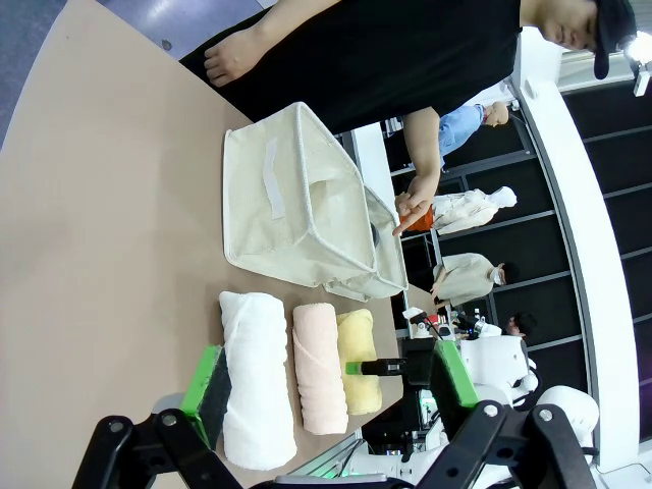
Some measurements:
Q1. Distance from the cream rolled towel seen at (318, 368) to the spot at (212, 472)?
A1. Approx. 496 mm.

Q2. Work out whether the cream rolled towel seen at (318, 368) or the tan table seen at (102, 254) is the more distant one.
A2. The cream rolled towel.

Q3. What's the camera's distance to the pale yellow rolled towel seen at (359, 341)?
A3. Approx. 709 mm.

